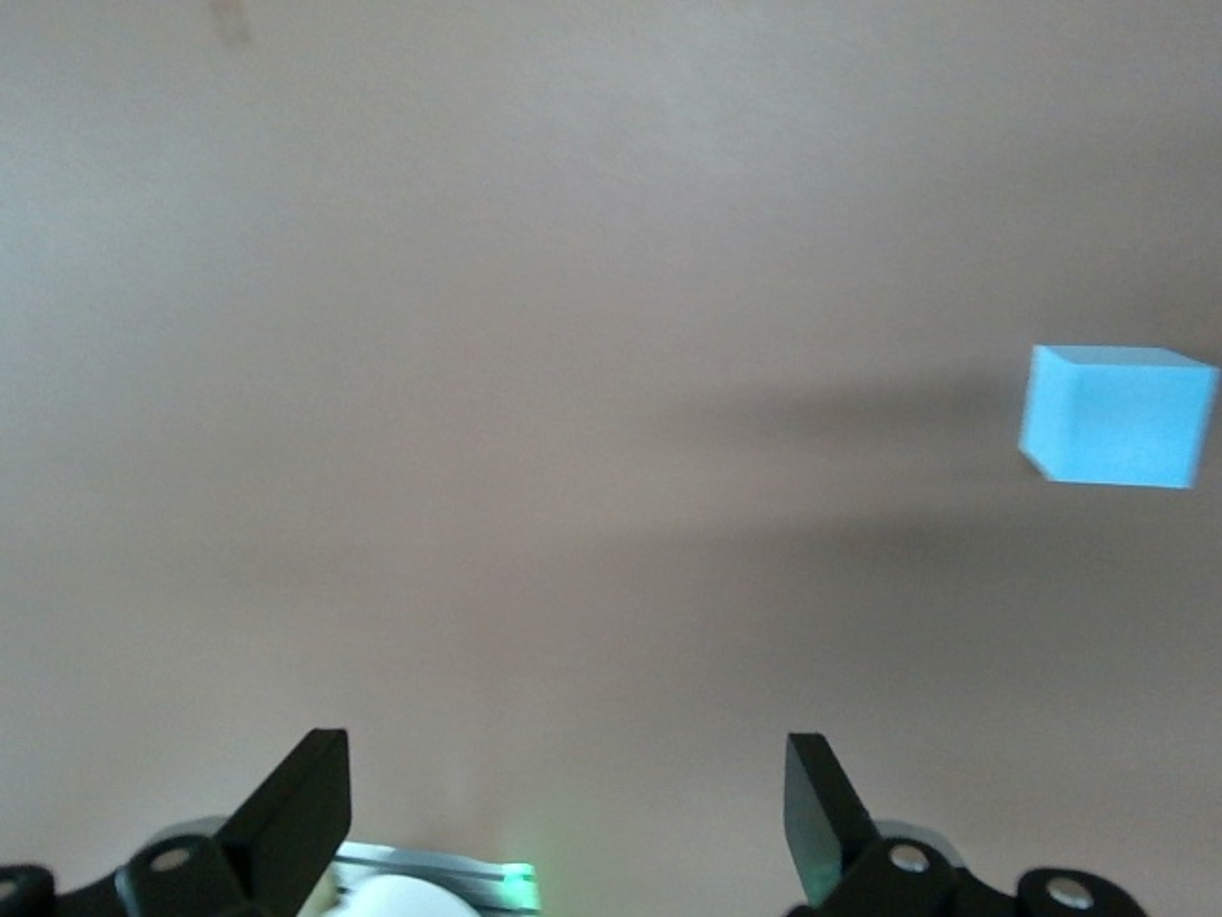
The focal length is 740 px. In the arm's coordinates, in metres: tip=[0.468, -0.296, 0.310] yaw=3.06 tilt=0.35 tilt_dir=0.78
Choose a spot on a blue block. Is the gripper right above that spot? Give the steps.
Blue block: at (1121, 413)
Spot straight below the gripper: (718, 392)
Gap right in the picture ≈ 0.202 m
Gap up in the picture ≈ 0.009 m (measured in the arm's xy plane; from this camera angle, the point appears below the landing spot)
Picture right, in the arm's axes = (cos(yaw), sin(yaw)) = (cos(3.06), sin(3.06)) = (-0.997, 0.082)
Picture up, in the arm's axes = (-sin(yaw), cos(yaw)) = (-0.082, -0.997)
Move = gap right × picture right + gap up × picture up = 0.202 × (-0.997, 0.082) + 0.009 × (-0.082, -0.997) = (-0.202, 0.008) m
Target = tip + move = (0.468, -0.296) + (-0.202, 0.008) = (0.266, -0.288) m
Length of the move = √((-0.202)² + 0.008²) = 0.202 m
Lined up (within 0.02 m)? 0.202 ≥ 0.02, so no
